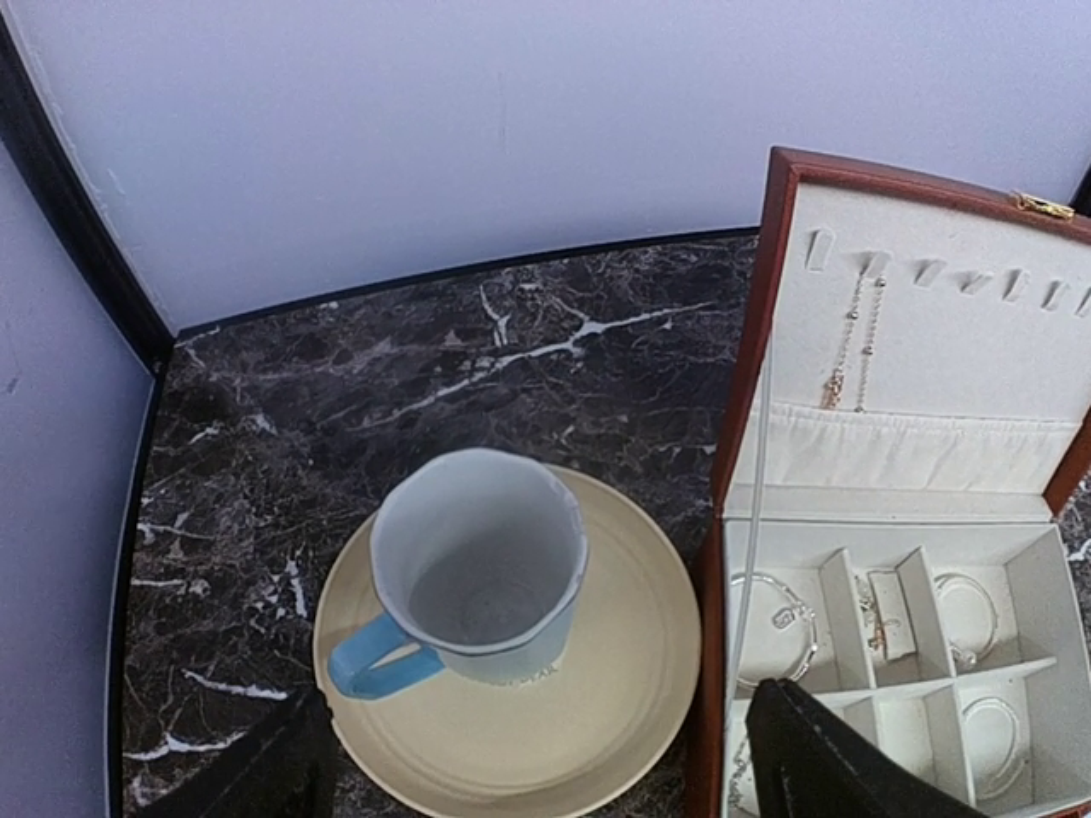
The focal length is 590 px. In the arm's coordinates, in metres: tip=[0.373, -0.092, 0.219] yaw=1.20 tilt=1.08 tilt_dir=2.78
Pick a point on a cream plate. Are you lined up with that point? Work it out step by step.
Cream plate: pixel (554, 745)
Where the gripper would land if lowered vertically: (554, 773)
Gap right in the picture ~ 0.001 m
Gap up in the picture ~ 0.014 m
Picture right, in the arm's axes = (cos(yaw), sin(yaw)) = (cos(1.20), sin(1.20)) = (0.362, 0.932)
Picture up, in the arm's axes = (-sin(yaw), cos(yaw)) = (-0.932, 0.362)
Move = gap right * picture right + gap up * picture up = 0.001 * (0.362, 0.932) + 0.014 * (-0.932, 0.362) = (-0.013, 0.006) m
New position = tip + move = (0.373, -0.092) + (-0.013, 0.006) = (0.360, -0.086) m
Distance to move = sqrt((-0.013)**2 + 0.006**2) = 0.014 m
Lined up (within 0.02 m)? 0.014 < 0.02, so yes
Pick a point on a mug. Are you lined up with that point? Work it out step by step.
Mug: pixel (479, 541)
Where the gripper would land if lowered vertically: (554, 773)
Gap right in the picture ~ -0.031 m
Gap up in the picture ~ 0.103 m
Picture right, in the arm's axes = (cos(yaw), sin(yaw)) = (cos(1.20), sin(1.20)) = (0.362, 0.932)
Picture up, in the arm's axes = (-sin(yaw), cos(yaw)) = (-0.932, 0.362)
Move = gap right * picture right + gap up * picture up = -0.031 * (0.362, 0.932) + 0.103 * (-0.932, 0.362) = (-0.107, 0.008) m
New position = tip + move = (0.373, -0.092) + (-0.107, 0.008) = (0.266, -0.084) m
Distance to move = sqrt((-0.107)**2 + 0.008**2) = 0.107 m
Lined up (within 0.02 m)? 0.107 >= 0.02, so no
